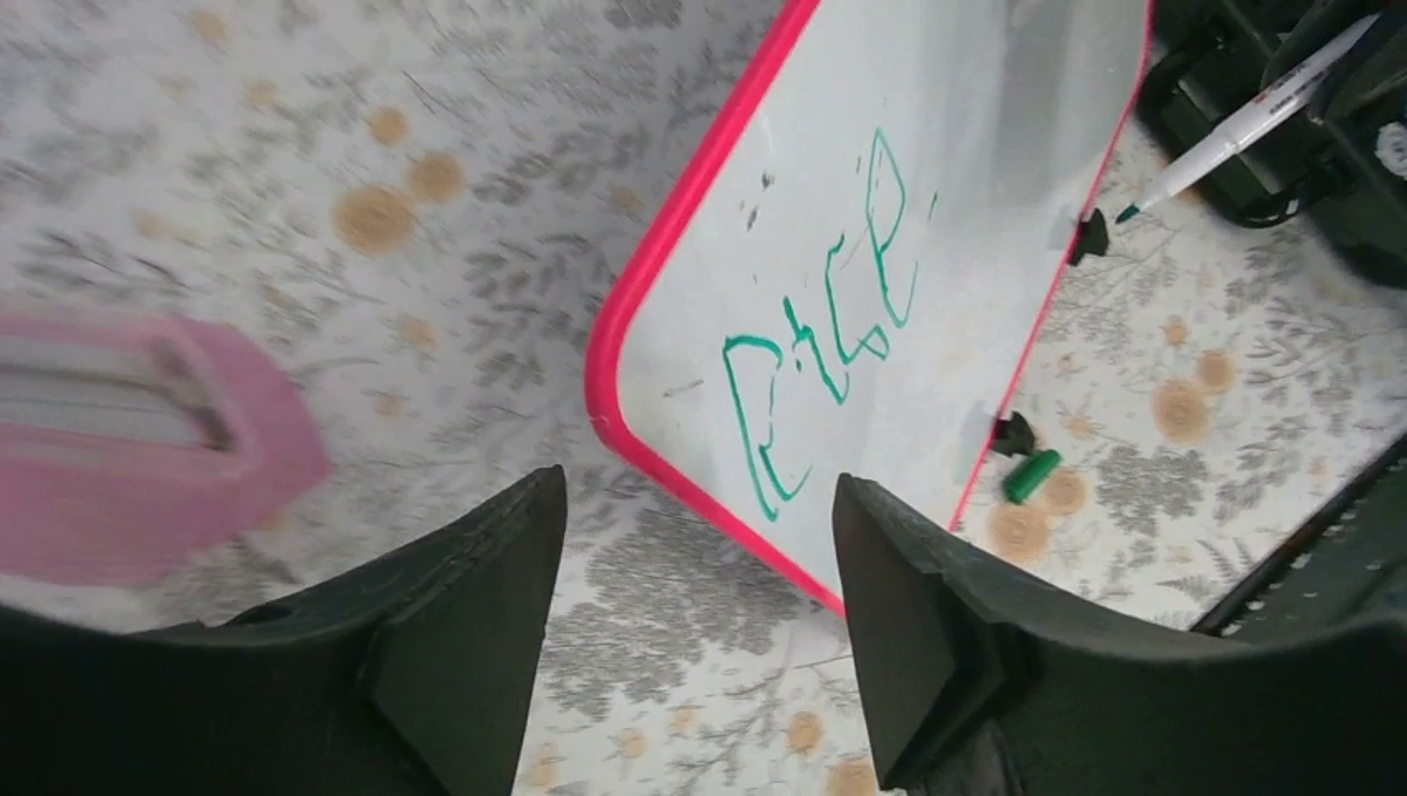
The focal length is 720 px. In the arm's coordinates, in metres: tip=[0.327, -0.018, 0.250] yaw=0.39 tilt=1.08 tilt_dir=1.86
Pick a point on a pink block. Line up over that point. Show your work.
Pink block: at (150, 440)
Where the gripper would land: (673, 504)
Gap right in the image ~ -0.184 m
Gap up in the image ~ 0.028 m
Image right, in the arm's axes = (cos(yaw), sin(yaw)) = (cos(0.39), sin(0.39)) = (0.925, 0.380)
Image up, in the arm's axes = (-sin(yaw), cos(yaw)) = (-0.380, 0.925)
Move = gap right * image right + gap up * image up = -0.184 * (0.925, 0.380) + 0.028 * (-0.380, 0.925) = (-0.181, -0.044) m
Goal = tip + move = (0.327, -0.018) + (-0.181, -0.044) = (0.146, -0.062) m
Distance to move = sqrt((-0.181)**2 + (-0.044)**2) = 0.186 m
Already lined up (within 0.02 m)? 0.186 >= 0.02, so no
